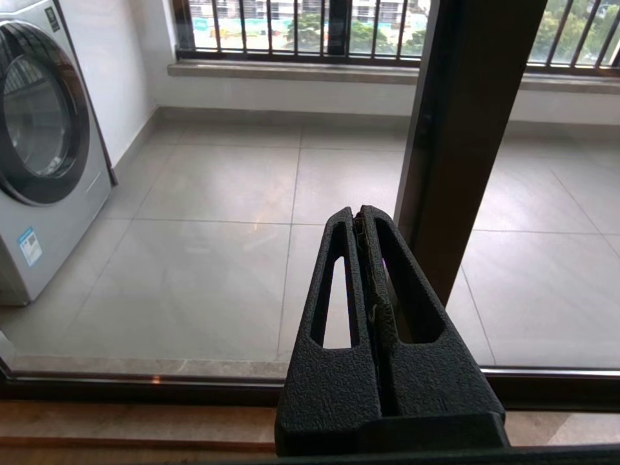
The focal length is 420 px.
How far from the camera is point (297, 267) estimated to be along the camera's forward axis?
1439mm

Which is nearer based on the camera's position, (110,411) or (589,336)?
(110,411)

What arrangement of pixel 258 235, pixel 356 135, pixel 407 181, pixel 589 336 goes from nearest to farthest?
pixel 407 181, pixel 589 336, pixel 258 235, pixel 356 135

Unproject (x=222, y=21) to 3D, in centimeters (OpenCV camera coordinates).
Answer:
(-44.6, -106.3, 211.6)

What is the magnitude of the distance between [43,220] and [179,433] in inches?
29.52

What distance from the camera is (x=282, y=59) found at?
7.094 feet

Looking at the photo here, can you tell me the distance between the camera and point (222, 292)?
1337 mm

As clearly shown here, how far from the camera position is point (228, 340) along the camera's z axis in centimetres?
120.3

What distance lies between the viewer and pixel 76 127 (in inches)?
54.28

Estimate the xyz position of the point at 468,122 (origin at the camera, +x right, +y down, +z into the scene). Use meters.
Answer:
(0.203, -0.143, 0.535)

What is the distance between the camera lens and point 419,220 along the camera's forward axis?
2.125 feet

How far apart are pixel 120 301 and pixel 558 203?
67.09 inches

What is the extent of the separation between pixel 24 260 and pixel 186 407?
0.630 metres

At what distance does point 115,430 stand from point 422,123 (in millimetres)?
937

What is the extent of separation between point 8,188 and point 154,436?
0.721 meters

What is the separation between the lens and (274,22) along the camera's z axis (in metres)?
2.121

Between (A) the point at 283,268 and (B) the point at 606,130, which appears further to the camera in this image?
(B) the point at 606,130

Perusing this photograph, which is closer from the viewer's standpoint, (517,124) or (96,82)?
(96,82)

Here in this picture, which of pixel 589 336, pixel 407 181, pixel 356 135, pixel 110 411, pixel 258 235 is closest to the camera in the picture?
pixel 407 181

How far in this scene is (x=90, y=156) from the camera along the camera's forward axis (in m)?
1.485

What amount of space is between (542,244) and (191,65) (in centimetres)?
178.0

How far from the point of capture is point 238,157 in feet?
6.306

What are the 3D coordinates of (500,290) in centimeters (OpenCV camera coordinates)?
(61.9, 19.1, 135.3)
